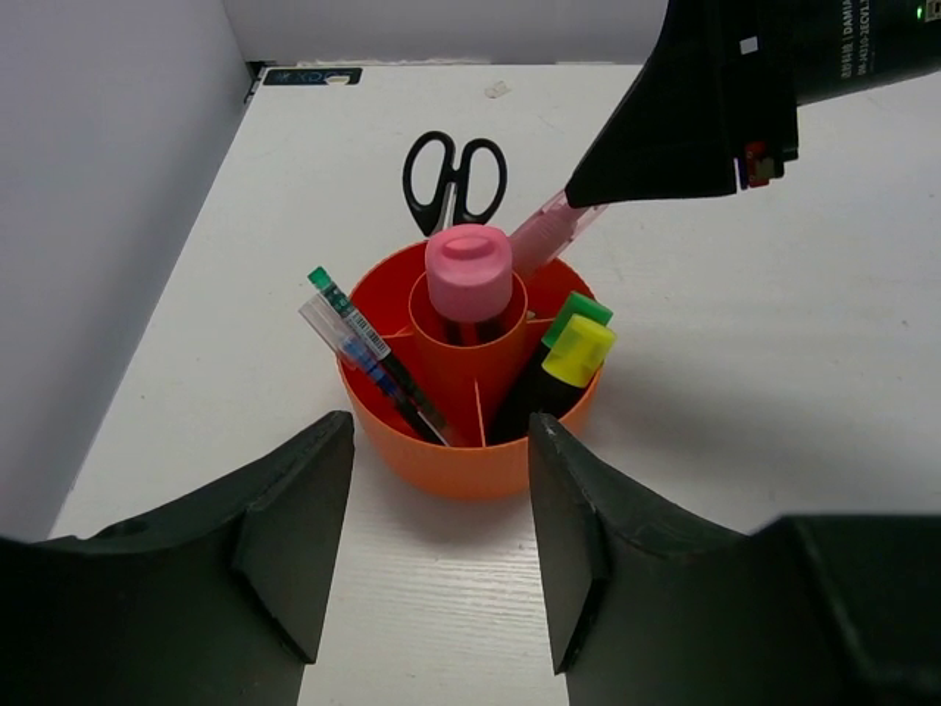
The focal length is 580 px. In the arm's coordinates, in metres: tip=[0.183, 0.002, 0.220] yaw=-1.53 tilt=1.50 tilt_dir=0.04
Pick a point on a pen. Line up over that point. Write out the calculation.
Pen: at (318, 312)
Where the gripper would land: (456, 607)
Offset right in the image ~ -0.071 m
Offset up in the image ~ 0.121 m
Image right, in the arm's axes = (cos(yaw), sin(yaw)) = (cos(-1.53), sin(-1.53)) = (0.041, -0.999)
Image up, in the arm's axes = (-sin(yaw), cos(yaw)) = (0.999, 0.041)
Move = offset right * image right + offset up * image up = -0.071 * (0.041, -0.999) + 0.121 * (0.999, 0.041) = (0.118, 0.076) m
New position = tip + move = (0.183, 0.002) + (0.118, 0.076) = (0.301, 0.078) m
Distance to move = sqrt(0.118**2 + 0.076**2) = 0.140 m
Lined up before moving (within 0.02 m)? 0.140 >= 0.02, so no
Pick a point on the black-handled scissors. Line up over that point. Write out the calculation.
Black-handled scissors: at (433, 212)
Where the gripper would land: (456, 607)
Offset right in the image ~ -0.014 m
Offset up in the image ~ 0.204 m
Image right, in the arm's axes = (cos(yaw), sin(yaw)) = (cos(-1.53), sin(-1.53)) = (0.041, -0.999)
Image up, in the arm's axes = (-sin(yaw), cos(yaw)) = (0.999, 0.041)
Move = offset right * image right + offset up * image up = -0.014 * (0.041, -0.999) + 0.204 * (0.999, 0.041) = (0.203, 0.022) m
New position = tip + move = (0.183, 0.002) + (0.203, 0.022) = (0.386, 0.024) m
Distance to move = sqrt(0.203**2 + 0.022**2) = 0.204 m
Lined up before moving (within 0.02 m)? 0.204 >= 0.02, so no
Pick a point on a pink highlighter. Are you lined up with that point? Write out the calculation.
Pink highlighter: at (468, 258)
Where the gripper would land: (456, 607)
Offset right in the image ~ 0.008 m
Offset up in the image ~ 0.121 m
Image right, in the arm's axes = (cos(yaw), sin(yaw)) = (cos(-1.53), sin(-1.53)) = (0.041, -0.999)
Image up, in the arm's axes = (-sin(yaw), cos(yaw)) = (0.999, 0.041)
Move = offset right * image right + offset up * image up = 0.008 * (0.041, -0.999) + 0.121 * (0.999, 0.041) = (0.121, -0.003) m
New position = tip + move = (0.183, 0.002) + (0.121, -0.003) = (0.304, -0.001) m
Distance to move = sqrt(0.121**2 + (-0.003)**2) = 0.121 m
Lined up (within 0.02 m)? 0.121 >= 0.02, so no
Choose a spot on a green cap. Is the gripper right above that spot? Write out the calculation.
Green cap: at (580, 305)
Where the gripper would land: (456, 607)
Offset right in the image ~ 0.066 m
Offset up in the image ~ 0.125 m
Image right, in the arm's axes = (cos(yaw), sin(yaw)) = (cos(-1.53), sin(-1.53)) = (0.041, -0.999)
Image up, in the arm's axes = (-sin(yaw), cos(yaw)) = (0.999, 0.041)
Move = offset right * image right + offset up * image up = 0.066 * (0.041, -0.999) + 0.125 * (0.999, 0.041) = (0.128, -0.061) m
New position = tip + move = (0.183, 0.002) + (0.128, -0.061) = (0.311, -0.059) m
Distance to move = sqrt(0.128**2 + (-0.061)**2) = 0.142 m
Lined up (within 0.02 m)? 0.142 >= 0.02, so no
